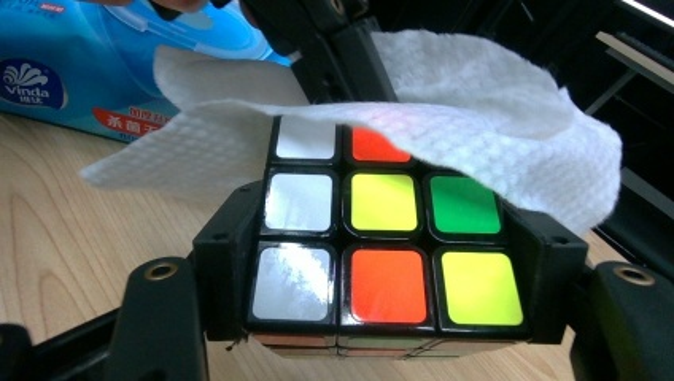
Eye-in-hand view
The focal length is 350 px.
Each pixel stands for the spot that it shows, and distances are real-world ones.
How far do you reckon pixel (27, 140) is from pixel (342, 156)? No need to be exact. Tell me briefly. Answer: About 208 millimetres, straight-line.
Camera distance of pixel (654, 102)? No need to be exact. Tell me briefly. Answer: Close to 1211 millimetres.
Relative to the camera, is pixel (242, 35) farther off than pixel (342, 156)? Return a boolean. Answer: True
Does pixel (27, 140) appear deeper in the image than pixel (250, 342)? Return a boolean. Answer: True
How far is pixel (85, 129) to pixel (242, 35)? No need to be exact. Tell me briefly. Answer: Somewhere around 115 millimetres.
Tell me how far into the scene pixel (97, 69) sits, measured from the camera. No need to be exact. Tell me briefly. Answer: Roughly 186 millimetres.
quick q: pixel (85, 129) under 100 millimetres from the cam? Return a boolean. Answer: False
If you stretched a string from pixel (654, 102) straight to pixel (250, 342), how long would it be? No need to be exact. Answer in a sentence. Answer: I get 1612 millimetres.
